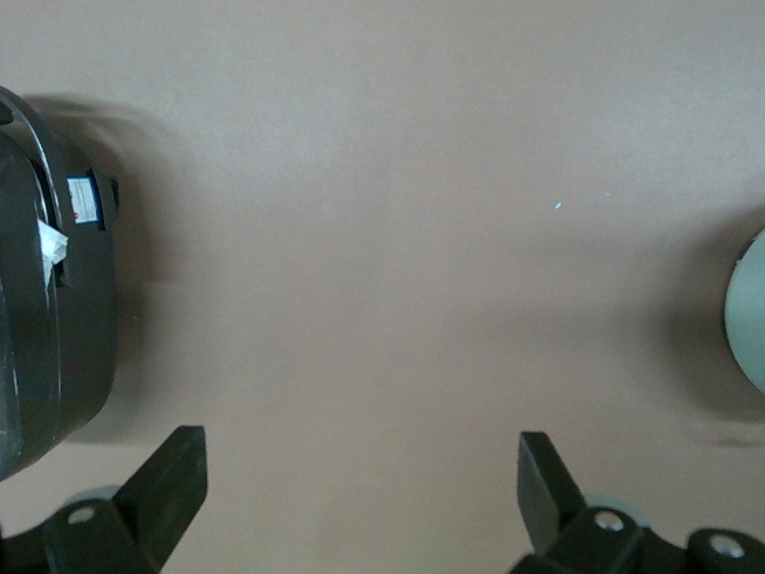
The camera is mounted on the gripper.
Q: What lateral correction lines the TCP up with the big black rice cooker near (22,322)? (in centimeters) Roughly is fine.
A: left: 31 centimeters
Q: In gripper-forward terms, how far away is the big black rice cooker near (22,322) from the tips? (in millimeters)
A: 287 millimeters
